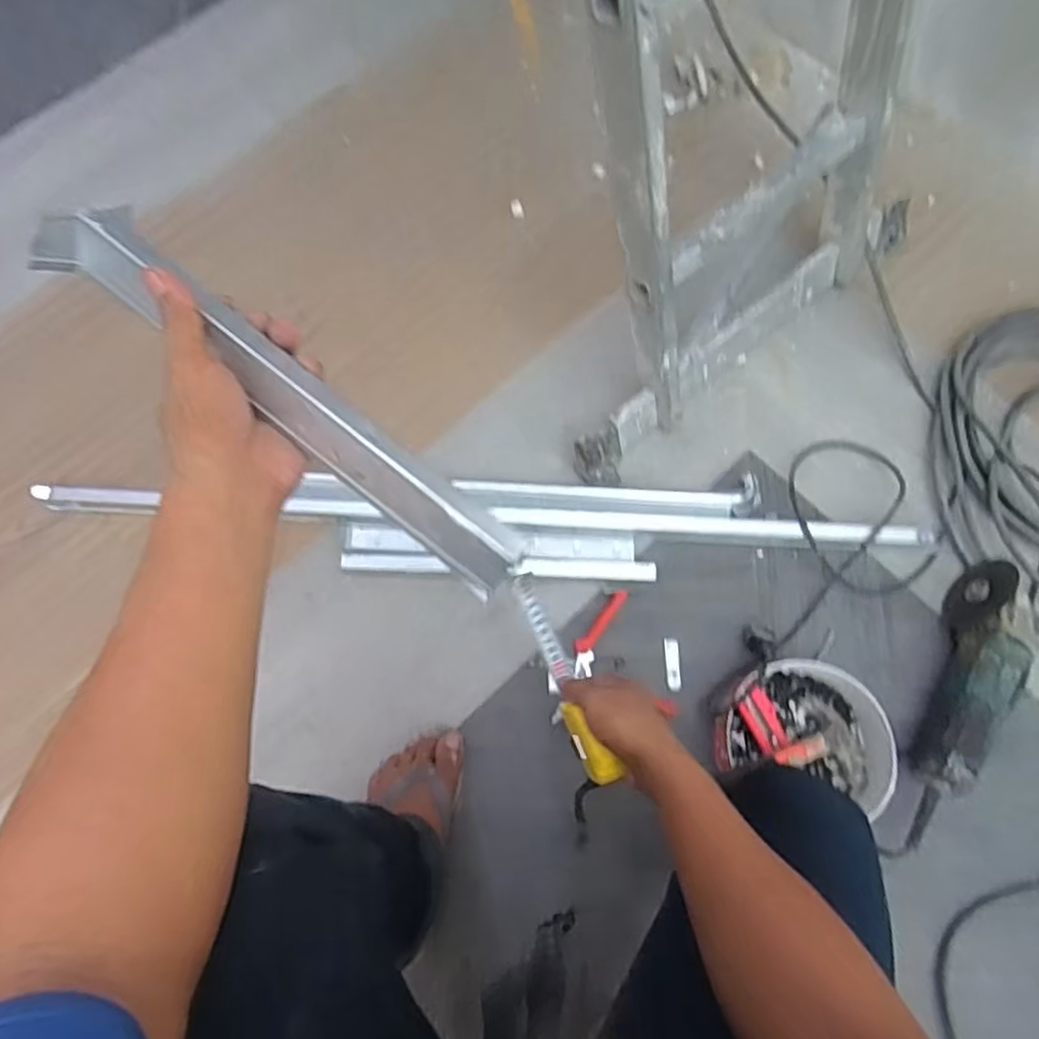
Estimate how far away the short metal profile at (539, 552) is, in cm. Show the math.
Opposite edges: (341, 550), (653, 562)
Physical size ≈ 39.4 cm
Size in the image = sqrt((653 - 341)^2 + (562 - 550)^2) = 312 px
Focal length ≈ 690 px
Distance from the camera = focal length * physical size / size in the image = 690 * 39.4 / 312 = 87.1 cm
